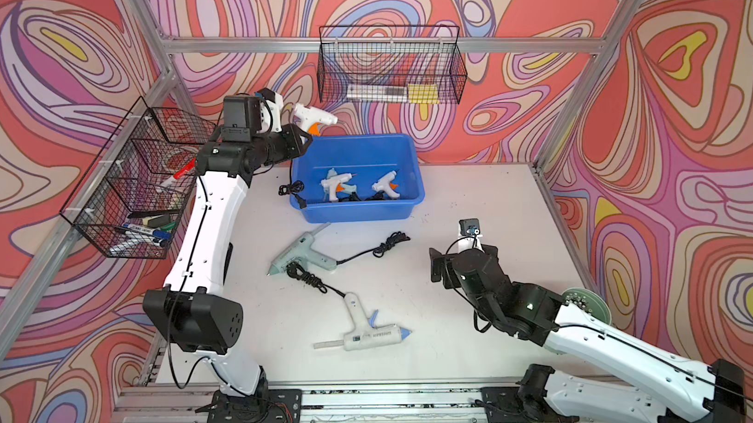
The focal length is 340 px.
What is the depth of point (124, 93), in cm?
79.1
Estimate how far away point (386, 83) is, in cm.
103.0
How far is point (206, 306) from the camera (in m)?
0.429
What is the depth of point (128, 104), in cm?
77.0
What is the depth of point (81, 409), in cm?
66.6
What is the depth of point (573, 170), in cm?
108.4
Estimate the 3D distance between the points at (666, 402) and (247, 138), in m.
0.699
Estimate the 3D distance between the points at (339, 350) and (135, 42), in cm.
90.7
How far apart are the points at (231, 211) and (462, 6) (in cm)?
77.2
